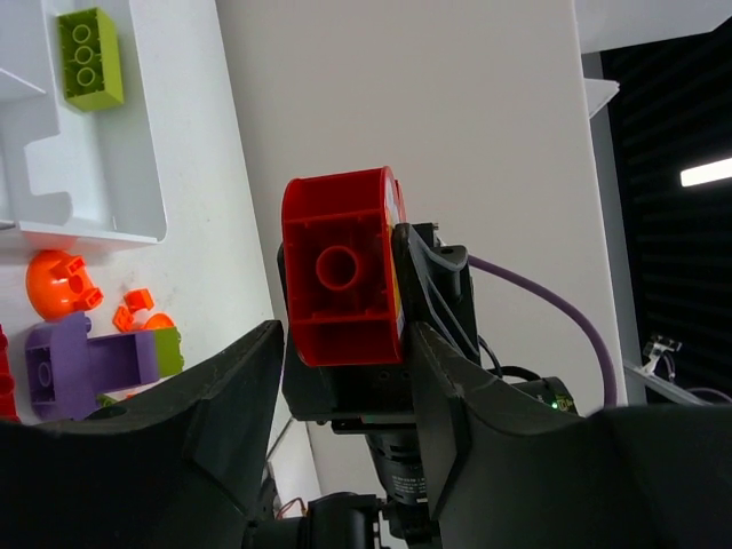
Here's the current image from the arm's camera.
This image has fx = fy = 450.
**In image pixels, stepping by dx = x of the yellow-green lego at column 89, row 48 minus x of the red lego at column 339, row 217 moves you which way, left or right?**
Left

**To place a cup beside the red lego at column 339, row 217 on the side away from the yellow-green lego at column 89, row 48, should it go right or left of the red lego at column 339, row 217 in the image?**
Right

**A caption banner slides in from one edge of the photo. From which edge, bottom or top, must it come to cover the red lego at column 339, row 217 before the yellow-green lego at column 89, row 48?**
Bottom

